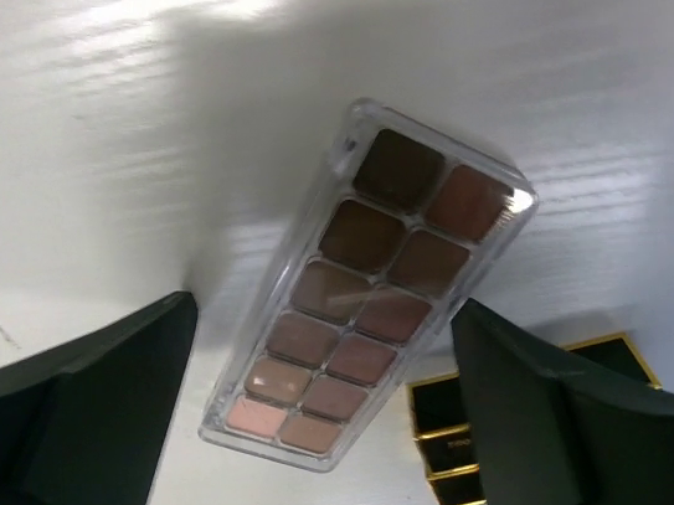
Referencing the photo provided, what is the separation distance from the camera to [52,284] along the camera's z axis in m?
0.147

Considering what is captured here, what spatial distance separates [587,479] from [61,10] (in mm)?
134

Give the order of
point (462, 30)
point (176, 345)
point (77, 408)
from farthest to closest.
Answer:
point (176, 345)
point (462, 30)
point (77, 408)

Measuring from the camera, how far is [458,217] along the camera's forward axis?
126mm

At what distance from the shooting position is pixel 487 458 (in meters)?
0.116

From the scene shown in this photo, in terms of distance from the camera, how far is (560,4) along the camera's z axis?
10.4 centimetres

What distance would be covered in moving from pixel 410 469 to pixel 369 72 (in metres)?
0.156

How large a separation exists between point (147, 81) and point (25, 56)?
28 millimetres

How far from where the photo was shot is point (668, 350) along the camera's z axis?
15.9 cm

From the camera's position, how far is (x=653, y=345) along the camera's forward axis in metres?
0.158

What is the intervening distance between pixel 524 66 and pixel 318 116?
49 mm

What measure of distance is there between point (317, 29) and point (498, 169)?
2.18 inches

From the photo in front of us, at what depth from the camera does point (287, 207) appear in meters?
0.132

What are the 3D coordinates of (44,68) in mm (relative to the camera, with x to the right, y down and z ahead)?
(-68, -43, 113)

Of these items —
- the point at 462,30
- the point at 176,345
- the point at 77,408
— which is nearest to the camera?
the point at 77,408

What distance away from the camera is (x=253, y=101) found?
11.6 centimetres

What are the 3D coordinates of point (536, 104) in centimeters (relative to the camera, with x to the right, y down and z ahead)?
(4.8, -3.5, 11.6)

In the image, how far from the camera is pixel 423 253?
13.1cm

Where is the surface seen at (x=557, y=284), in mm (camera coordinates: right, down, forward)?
(66, 10, 145)

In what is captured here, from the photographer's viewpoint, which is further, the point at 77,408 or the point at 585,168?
the point at 585,168

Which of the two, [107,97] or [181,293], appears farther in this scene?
[181,293]

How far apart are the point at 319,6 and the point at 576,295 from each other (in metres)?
0.110

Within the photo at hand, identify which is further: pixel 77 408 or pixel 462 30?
pixel 462 30
